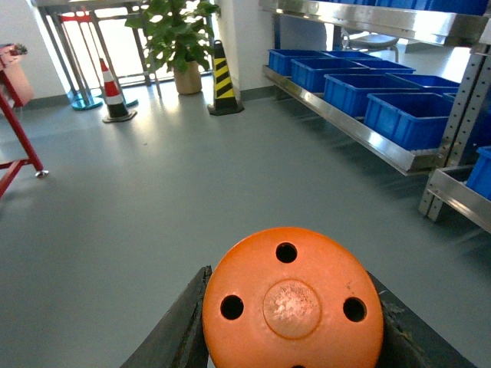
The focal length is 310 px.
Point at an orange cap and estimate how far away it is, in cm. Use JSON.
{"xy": [291, 303], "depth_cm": 6.9}
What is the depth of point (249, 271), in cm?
7.5
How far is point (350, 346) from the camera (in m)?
0.07
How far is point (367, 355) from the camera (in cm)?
6.6
